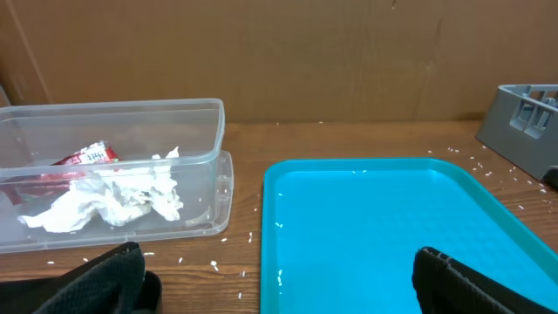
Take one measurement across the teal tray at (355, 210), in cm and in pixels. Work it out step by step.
Real span ≈ 30.2 cm
Opposite edges: (263, 236), (533, 234)
Span in pixels = √((533 - 263)² + (236 - 234)²) = 270 px
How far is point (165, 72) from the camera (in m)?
0.562
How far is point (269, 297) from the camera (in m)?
0.255
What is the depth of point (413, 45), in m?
0.554
